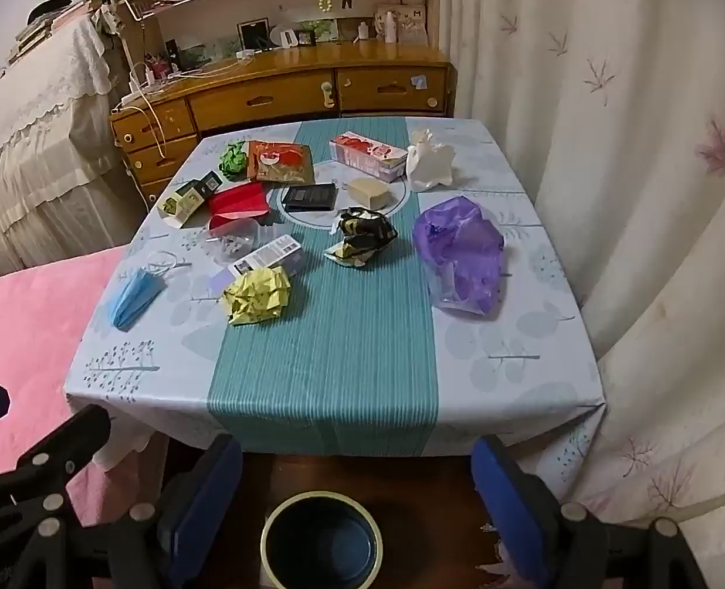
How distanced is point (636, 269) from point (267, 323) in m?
0.41

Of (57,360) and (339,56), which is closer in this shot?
(57,360)

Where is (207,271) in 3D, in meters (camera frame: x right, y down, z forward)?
(-0.201, -0.034, 0.441)

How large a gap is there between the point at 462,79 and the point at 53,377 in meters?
1.18

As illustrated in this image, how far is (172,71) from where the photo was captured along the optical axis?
115.8cm

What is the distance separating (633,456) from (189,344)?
54.7cm

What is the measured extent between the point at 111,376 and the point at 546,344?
49.7cm

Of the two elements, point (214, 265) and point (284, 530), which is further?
point (284, 530)

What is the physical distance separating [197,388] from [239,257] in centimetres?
18.9

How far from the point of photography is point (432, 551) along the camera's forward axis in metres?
0.70

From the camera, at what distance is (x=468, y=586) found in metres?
0.63

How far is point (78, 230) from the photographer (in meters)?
1.19

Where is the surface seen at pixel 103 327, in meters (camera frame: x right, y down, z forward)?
(-0.350, 0.032, 0.394)

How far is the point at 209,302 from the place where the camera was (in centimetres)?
40.6

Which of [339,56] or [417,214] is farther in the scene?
[339,56]

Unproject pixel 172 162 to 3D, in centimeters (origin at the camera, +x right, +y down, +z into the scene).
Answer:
(-68.3, -50.8, 112.6)

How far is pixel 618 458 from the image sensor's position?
343 mm

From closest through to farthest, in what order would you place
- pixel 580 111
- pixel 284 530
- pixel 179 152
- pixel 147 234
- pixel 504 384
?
pixel 504 384 < pixel 580 111 < pixel 147 234 < pixel 284 530 < pixel 179 152

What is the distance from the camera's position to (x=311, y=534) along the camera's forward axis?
72.8cm

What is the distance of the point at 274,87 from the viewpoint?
959 mm

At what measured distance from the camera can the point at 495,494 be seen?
0.297 feet

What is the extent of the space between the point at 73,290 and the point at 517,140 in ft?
3.21

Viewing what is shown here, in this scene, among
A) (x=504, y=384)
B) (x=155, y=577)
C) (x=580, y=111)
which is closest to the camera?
(x=155, y=577)
